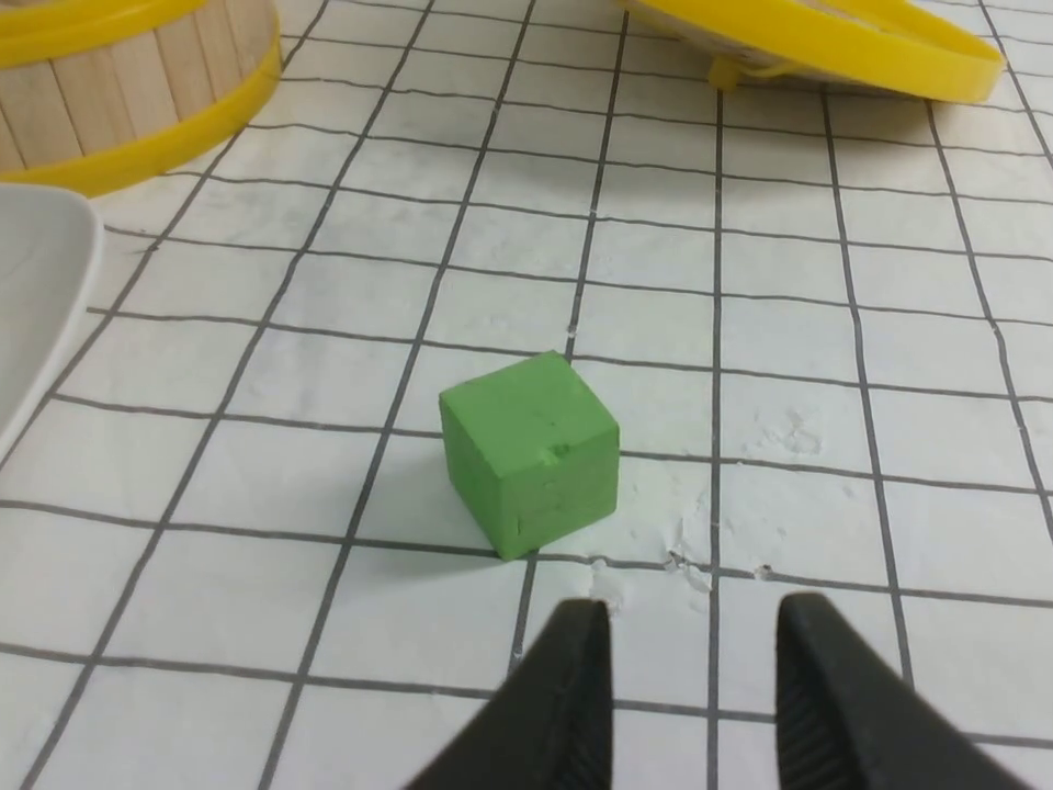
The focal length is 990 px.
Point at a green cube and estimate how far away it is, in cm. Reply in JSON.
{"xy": [529, 452], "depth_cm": 23.8}
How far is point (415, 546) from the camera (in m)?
0.259
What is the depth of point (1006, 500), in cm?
28.4
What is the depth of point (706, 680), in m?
0.237
